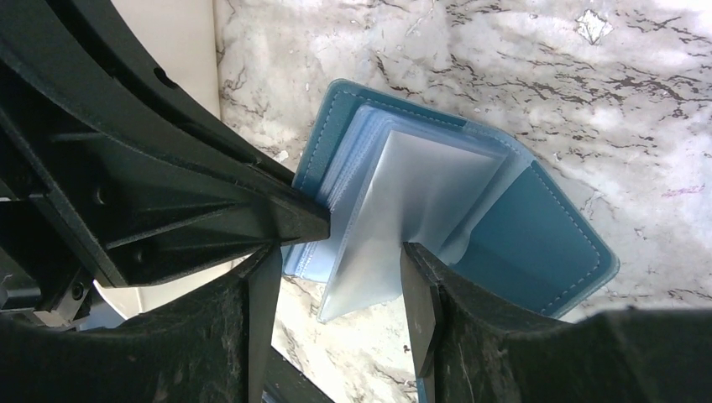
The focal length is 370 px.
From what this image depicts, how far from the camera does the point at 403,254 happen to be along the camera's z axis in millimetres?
145

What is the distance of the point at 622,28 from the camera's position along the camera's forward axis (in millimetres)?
123

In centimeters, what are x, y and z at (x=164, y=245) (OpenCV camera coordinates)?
(-7.6, 1.6, 14.1)

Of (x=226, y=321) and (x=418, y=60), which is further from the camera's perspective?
(x=418, y=60)

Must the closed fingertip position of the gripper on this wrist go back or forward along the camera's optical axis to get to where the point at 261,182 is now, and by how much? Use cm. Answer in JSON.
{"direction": "back", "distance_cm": 2.0}

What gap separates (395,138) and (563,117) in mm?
70

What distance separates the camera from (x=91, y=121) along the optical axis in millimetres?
93

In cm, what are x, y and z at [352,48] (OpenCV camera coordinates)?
(-0.3, -8.2, 19.0)

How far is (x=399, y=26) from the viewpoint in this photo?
17.2 centimetres

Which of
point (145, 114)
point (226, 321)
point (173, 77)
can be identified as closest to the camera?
point (226, 321)

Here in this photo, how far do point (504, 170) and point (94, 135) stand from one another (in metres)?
0.138

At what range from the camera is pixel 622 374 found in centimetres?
3.2

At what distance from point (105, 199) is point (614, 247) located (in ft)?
0.610

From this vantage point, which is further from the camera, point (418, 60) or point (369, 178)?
point (418, 60)

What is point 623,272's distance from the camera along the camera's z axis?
0.464 feet

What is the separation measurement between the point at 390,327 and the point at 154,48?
8.78 inches

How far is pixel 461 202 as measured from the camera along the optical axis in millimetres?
147

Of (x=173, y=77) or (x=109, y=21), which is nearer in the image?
(x=109, y=21)

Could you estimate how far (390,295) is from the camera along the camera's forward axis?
171mm

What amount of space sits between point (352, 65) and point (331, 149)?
82 mm

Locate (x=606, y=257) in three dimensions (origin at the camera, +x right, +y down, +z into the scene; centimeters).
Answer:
(7.5, 1.6, 10.9)

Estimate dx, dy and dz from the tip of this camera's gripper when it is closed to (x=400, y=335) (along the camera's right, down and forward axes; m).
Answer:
(0.032, 0.061, 0.071)

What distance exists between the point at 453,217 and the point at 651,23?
93 mm

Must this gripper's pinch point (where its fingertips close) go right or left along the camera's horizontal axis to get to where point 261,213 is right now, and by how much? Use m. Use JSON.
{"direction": "left", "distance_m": 0.029}

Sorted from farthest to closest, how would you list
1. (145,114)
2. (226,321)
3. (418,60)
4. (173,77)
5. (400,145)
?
(173,77) > (418,60) > (400,145) > (145,114) > (226,321)

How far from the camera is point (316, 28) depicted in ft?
0.658

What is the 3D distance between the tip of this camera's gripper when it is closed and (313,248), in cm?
1.2
